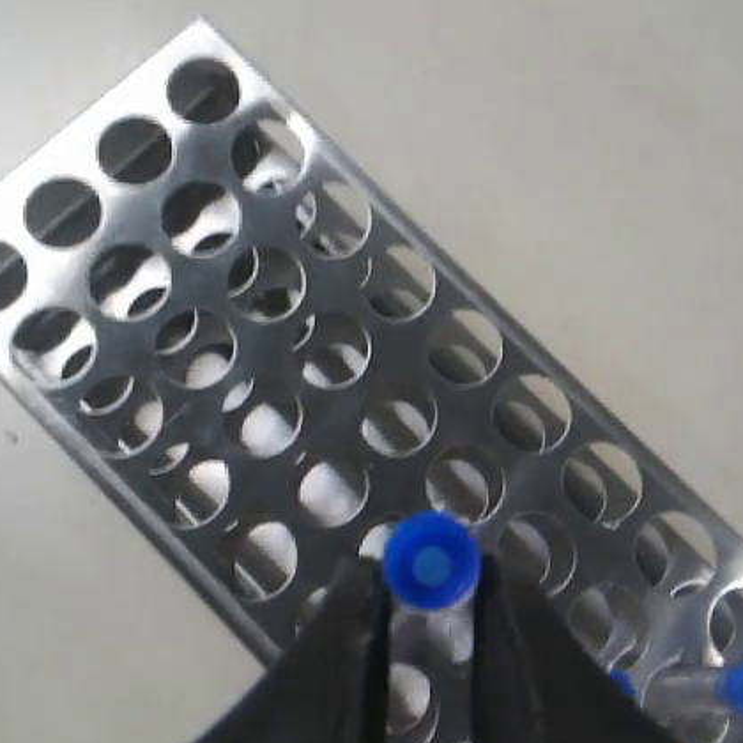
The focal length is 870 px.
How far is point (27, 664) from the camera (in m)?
0.30
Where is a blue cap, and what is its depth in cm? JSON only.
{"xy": [430, 549], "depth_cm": 10.0}
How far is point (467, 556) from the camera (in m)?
0.10
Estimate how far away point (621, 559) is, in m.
0.23
